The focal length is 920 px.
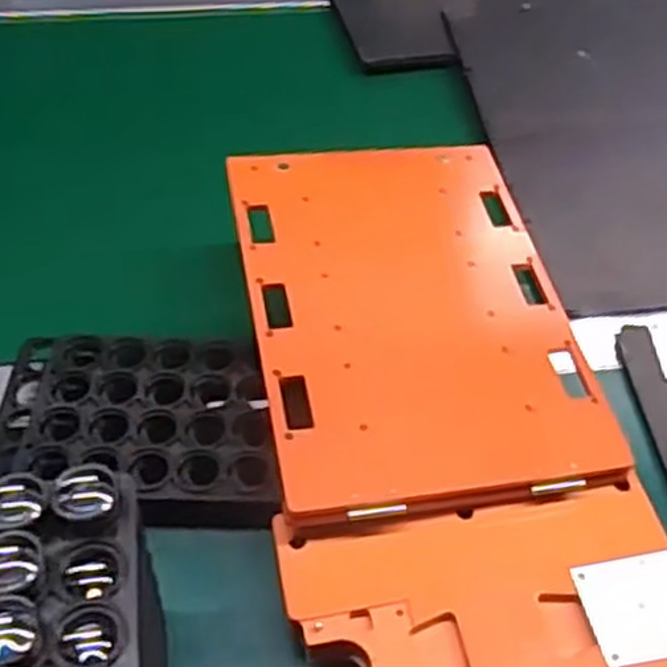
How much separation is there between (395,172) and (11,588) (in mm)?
320

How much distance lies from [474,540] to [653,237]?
12.07 inches

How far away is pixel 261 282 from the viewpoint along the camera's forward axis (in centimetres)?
47.2

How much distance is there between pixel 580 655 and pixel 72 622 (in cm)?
19.8

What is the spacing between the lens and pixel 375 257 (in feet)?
1.606

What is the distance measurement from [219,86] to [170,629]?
58.6 centimetres

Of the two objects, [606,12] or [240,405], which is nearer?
[240,405]

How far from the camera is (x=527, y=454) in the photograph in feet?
1.388

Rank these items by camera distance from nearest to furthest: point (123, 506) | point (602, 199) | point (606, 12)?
1. point (123, 506)
2. point (602, 199)
3. point (606, 12)

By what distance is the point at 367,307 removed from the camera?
1.532ft

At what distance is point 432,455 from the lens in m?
0.420

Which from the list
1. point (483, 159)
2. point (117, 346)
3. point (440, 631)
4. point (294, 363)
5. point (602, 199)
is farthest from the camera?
point (602, 199)

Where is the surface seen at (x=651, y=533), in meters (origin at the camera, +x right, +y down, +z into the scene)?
(0.141, 0.089, 0.408)

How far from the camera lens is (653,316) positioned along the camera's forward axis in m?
0.538

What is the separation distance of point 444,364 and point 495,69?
0.343m

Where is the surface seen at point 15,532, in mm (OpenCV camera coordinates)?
(-105, 66, 315)

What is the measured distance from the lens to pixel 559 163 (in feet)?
2.158

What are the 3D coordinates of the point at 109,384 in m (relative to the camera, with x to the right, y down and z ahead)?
(-0.114, 0.026, 0.478)

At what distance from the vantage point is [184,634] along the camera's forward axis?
0.412 metres

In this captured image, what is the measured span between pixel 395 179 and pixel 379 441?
6.96 inches

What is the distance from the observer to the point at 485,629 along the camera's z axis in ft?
1.244

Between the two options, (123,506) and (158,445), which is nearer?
(123,506)
